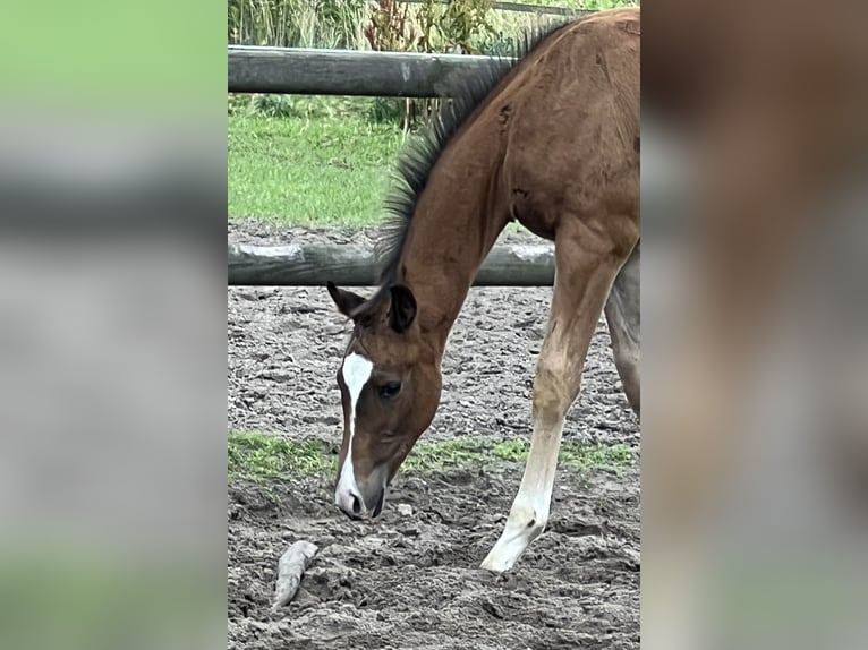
1. Between the white stick on ground at column 292, row 571 and the brown foal at column 456, row 221, how far is it (m)? A rough figure will do.
0.7 m.
2. 0.03 m wide hole, the white stick on ground pass or not
No.
